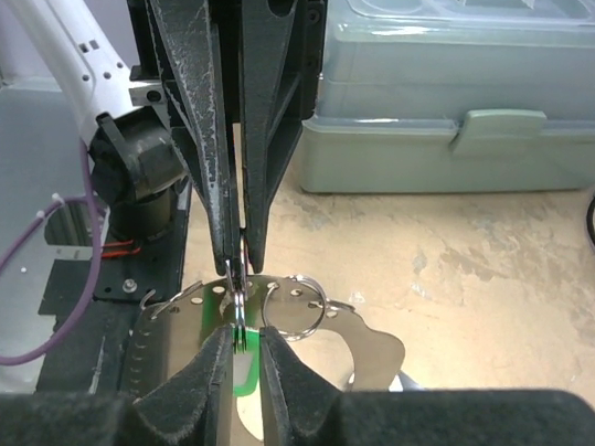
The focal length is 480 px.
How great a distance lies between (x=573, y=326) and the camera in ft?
1.696

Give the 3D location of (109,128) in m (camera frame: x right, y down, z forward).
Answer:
(-0.157, -0.079, 0.389)

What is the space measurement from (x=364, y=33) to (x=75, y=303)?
371 millimetres

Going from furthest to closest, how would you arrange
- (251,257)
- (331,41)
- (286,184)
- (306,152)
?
(286,184) → (306,152) → (331,41) → (251,257)

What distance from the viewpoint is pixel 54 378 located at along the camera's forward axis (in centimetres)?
38.7

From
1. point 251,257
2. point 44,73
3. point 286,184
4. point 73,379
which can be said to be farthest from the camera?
point 44,73

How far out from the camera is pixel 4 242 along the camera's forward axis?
1.552 feet

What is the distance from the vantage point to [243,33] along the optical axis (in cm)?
14.0

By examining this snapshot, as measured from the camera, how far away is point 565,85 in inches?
20.87

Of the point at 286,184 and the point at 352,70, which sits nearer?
the point at 352,70

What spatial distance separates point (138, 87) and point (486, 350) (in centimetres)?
42.0

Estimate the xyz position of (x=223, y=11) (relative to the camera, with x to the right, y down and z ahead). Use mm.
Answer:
(-24, -67, 151)

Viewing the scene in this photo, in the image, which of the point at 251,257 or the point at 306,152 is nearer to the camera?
the point at 251,257

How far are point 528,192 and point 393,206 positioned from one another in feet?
0.633

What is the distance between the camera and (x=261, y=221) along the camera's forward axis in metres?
0.145

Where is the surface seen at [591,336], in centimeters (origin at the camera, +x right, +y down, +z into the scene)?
(29.7, 11.6, 51.2)

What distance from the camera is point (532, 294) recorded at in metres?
0.539

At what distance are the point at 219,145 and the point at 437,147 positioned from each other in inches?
17.75

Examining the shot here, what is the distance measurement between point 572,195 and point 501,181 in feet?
0.386

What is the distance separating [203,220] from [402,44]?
275mm

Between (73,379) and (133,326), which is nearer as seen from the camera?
(73,379)

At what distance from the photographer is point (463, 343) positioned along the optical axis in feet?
1.580

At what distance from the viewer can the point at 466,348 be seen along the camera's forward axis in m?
0.478
